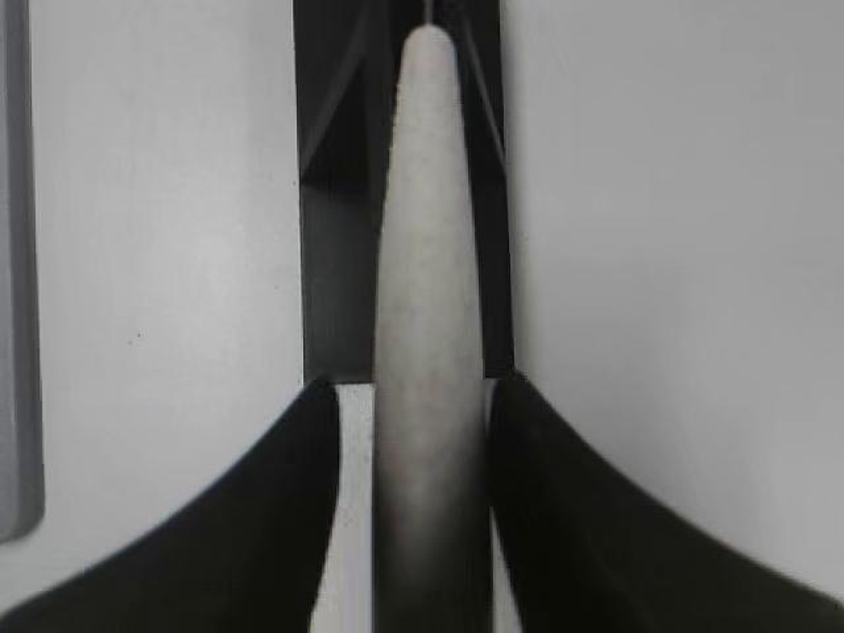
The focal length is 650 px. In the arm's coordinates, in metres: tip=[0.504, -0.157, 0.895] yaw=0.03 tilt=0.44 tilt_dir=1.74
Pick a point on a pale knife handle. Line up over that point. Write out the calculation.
Pale knife handle: at (425, 330)
Spot straight below the gripper: (418, 428)
Offset right in the picture ≈ 0.003 m
Offset up in the picture ≈ 0.019 m
Picture right, in the arm's axes = (cos(yaw), sin(yaw)) = (cos(0.03), sin(0.03)) = (1.000, 0.030)
Picture up, in the arm's axes = (-sin(yaw), cos(yaw)) = (-0.030, 1.000)
Move = offset right × picture right + offset up × picture up = 0.003 × (1.000, 0.030) + 0.019 × (-0.030, 1.000) = (0.002, 0.019) m
Target = tip + move = (0.504, -0.157) + (0.002, 0.019) = (0.506, -0.138) m
Distance to move = √(0.002² + 0.019²) = 0.019 m
Lined up to begin with (within 0.02 m)? 0.019 < 0.02, so yes
